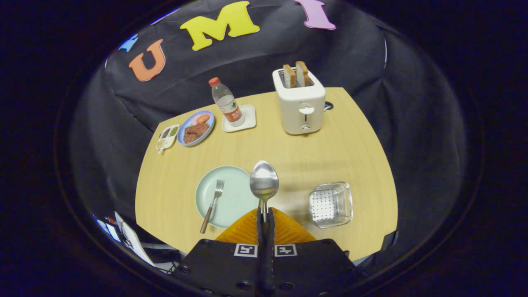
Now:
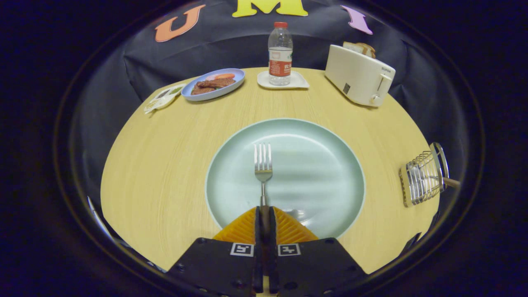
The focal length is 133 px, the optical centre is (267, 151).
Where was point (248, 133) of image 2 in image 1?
[210, 173]
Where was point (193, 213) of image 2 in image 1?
[193, 209]
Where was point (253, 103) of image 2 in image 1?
[218, 147]
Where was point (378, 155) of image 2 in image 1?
[291, 182]
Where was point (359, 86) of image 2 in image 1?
[287, 122]
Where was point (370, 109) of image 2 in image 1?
[307, 136]
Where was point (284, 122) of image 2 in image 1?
[225, 167]
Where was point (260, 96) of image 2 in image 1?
[222, 140]
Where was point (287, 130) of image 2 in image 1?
[228, 170]
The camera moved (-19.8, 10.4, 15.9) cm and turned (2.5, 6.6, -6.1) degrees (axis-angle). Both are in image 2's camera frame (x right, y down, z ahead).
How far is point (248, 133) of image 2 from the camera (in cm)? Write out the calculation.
Match in image 1: (210, 173)
Lens distortion: too large to triangulate
Depth by eye ≈ 18.9 cm
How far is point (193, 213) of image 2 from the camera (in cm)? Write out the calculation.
Match in image 1: (193, 209)
Lens distortion: too large to triangulate
Depth by eye ≈ 14.1 cm
